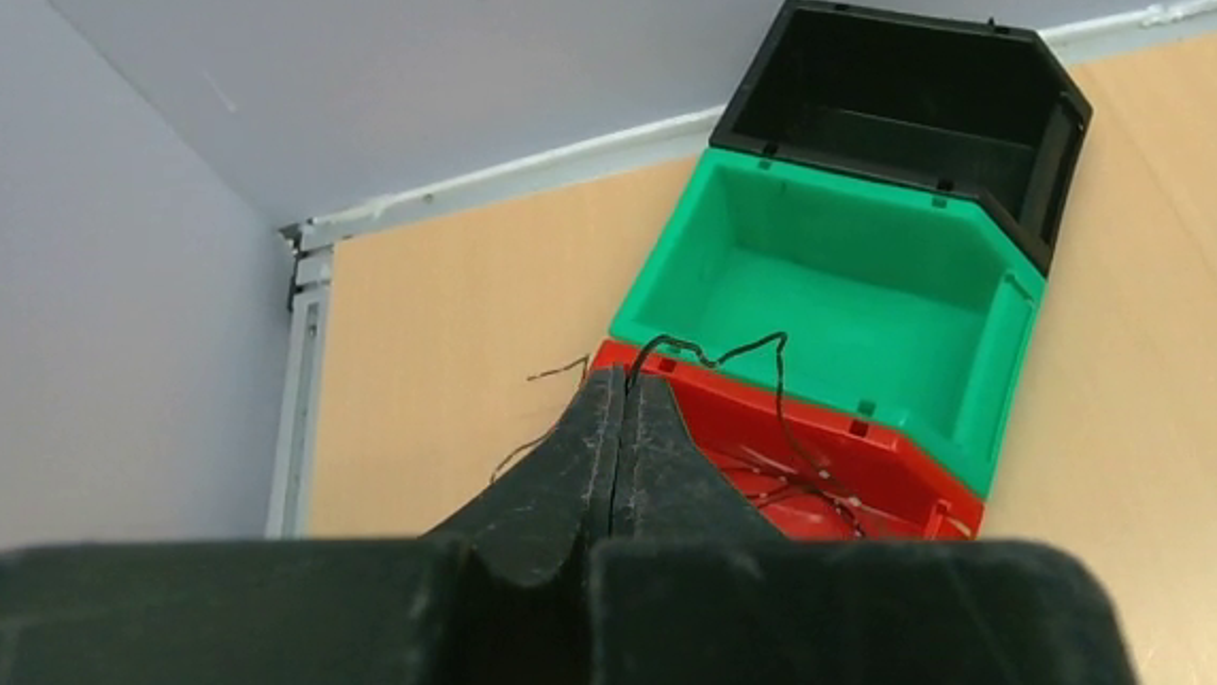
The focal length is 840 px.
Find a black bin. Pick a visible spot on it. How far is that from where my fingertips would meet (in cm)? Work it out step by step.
Where the fingertips would meet: pixel (630, 387), depth ≈ 14.9 cm
Black bin: pixel (943, 105), depth ≈ 49.7 cm
Ahead = object depth - fingertip depth = 49.7 - 14.9 = 34.8 cm
Right of the fingertips ≈ 17.4 cm
Down from the fingertips ≈ -13.1 cm
Total distance = sqrt(ahead^2 + right^2 + down^2) = sqrt(34.8^2 + 17.4^2 + (-13.1)^2) = 41.1 cm
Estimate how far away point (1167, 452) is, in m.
0.388
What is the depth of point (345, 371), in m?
0.507
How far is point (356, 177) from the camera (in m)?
0.571
